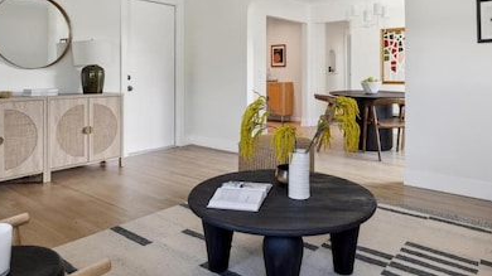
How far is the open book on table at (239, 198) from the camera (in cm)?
193.0
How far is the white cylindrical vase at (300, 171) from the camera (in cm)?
196.7
